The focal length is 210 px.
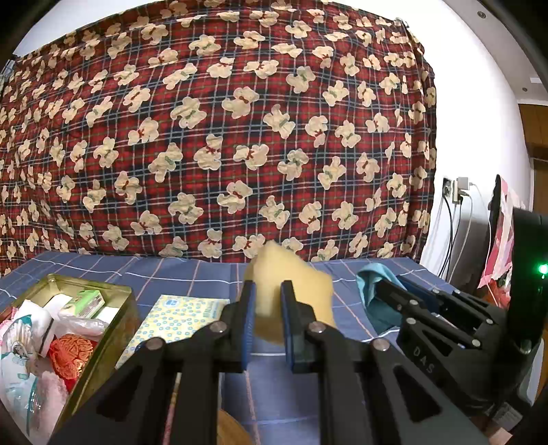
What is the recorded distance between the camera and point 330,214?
50.0 centimetres

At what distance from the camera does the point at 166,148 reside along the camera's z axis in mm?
365

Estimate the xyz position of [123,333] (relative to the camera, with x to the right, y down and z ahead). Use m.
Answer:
(-0.166, 0.114, 0.178)

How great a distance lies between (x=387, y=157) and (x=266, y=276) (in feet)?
1.706

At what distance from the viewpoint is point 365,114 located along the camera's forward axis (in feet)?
1.442

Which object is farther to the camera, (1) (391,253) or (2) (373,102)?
(1) (391,253)

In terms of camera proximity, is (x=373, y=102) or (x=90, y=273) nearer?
(x=90, y=273)

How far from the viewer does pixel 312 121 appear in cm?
42.0

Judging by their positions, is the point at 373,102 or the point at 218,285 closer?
the point at 218,285

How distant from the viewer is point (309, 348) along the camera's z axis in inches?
2.74

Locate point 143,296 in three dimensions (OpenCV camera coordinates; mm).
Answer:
(-210, 105, 297)

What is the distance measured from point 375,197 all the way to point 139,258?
612 mm

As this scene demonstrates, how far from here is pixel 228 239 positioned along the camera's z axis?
0.471m

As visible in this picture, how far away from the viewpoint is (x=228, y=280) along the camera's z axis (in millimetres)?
389

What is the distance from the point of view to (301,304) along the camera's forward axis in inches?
3.81

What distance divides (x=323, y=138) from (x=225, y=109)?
0.230 m

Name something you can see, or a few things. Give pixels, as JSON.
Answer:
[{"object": "pale yellow foam sponge", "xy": [295, 284]}, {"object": "white wall", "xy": [480, 103]}]

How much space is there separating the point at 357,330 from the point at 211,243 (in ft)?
1.149
